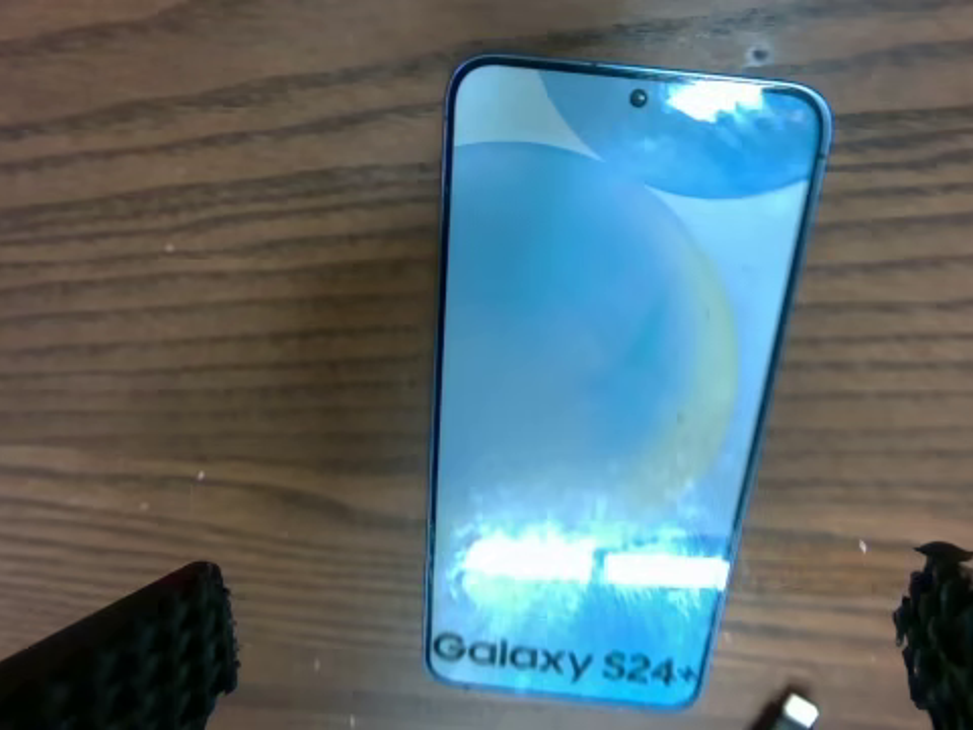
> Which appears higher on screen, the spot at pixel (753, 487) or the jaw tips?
The spot at pixel (753, 487).
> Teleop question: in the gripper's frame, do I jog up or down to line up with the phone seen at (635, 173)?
up
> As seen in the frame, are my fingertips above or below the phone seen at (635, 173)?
Below.
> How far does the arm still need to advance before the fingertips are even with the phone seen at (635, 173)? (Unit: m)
0.064
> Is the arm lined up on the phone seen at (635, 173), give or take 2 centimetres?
No.
